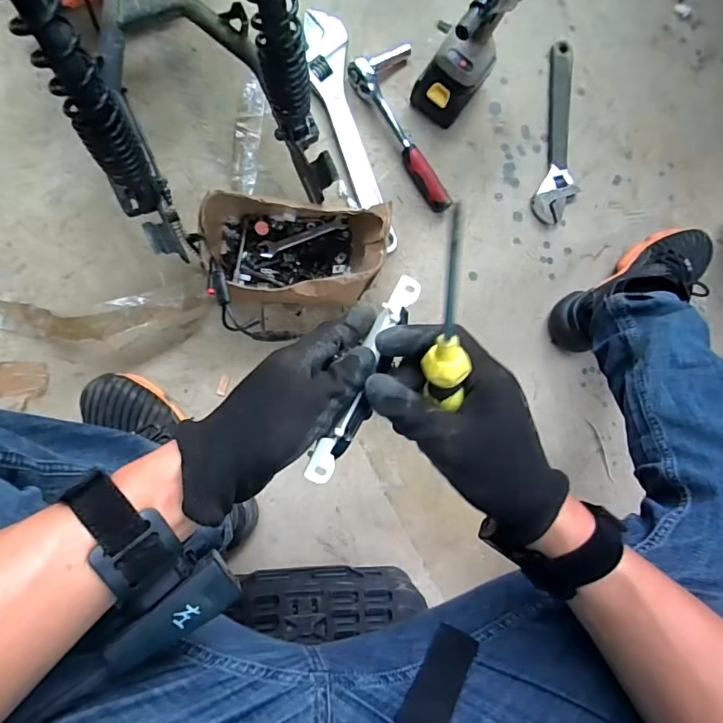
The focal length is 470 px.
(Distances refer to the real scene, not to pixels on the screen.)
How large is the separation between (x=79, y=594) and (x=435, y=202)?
63.1 centimetres

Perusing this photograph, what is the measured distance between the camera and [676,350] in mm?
508

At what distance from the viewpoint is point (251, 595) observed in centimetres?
56.4

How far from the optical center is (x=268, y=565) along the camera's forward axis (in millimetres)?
630

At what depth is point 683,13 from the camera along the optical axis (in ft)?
2.551

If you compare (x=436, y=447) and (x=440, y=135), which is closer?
(x=436, y=447)

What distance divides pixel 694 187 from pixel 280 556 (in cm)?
87.0

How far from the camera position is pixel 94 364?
0.607m

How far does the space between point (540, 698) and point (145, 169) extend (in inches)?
23.19

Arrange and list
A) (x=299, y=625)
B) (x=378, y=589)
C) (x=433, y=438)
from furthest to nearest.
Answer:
(x=378, y=589), (x=299, y=625), (x=433, y=438)

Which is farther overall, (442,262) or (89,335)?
(442,262)

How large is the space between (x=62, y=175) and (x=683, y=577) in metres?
0.790

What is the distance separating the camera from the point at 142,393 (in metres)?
0.579

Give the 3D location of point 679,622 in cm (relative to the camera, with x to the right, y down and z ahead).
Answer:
(18.1, 14.9, 26.7)

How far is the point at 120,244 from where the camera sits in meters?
0.619

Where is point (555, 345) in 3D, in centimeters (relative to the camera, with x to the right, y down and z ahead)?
(29.5, -2.4, 71.5)

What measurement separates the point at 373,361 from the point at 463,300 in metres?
0.426

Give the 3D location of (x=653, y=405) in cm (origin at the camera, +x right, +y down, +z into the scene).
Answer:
(29.6, 4.4, 47.6)

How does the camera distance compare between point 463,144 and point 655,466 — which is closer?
point 655,466

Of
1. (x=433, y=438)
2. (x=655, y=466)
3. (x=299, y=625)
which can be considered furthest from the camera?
(x=299, y=625)

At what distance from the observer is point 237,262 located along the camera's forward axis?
0.633m

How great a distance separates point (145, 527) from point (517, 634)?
29.2 cm

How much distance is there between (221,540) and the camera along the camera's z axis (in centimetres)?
49.2
